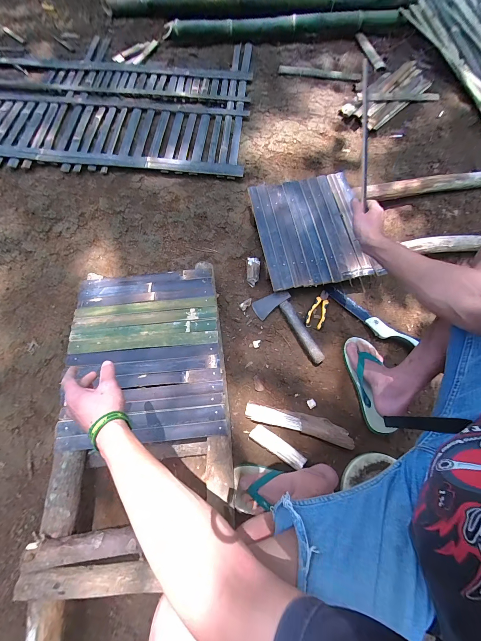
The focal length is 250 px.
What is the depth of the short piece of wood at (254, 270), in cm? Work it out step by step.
Edge pixels: (254, 257), (252, 287)
True size across the view ≈ 10.2 cm
Size in pixels = √((254 - 252)² + (287 - 257)²) = 30 px
Distance = focal length × true size / size in pixels = 250 × 10.2 / 30 = 85.0 cm
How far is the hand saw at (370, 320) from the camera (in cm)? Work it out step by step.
Edge pixels: (325, 289), (414, 347)
True size across the view ≈ 32.9 cm
Size in pixels = √((414 - 325)² + (347 - 289)²) = 106 px
Distance = focal length × true size / size in pixels = 250 × 32.9 / 106 = 77.6 cm
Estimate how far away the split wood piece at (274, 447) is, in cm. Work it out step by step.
Edge pixels: (252, 429), (305, 465)
True size across the view ≈ 17.2 cm
Size in pixels = √((305 - 252)² + (465 - 429)²) = 64 px
Distance = focal length × true size / size in pixels = 250 × 17.2 / 64 = 67.2 cm
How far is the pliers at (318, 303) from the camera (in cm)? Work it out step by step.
Edge pixels: (327, 293), (315, 329)
True size across the view ≈ 12.1 cm
Size in pixels = √((327 - 315)² + (329 - 293)²) = 38 px
Distance = focal length × true size / size in pixels = 250 × 12.1 / 38 = 79.6 cm
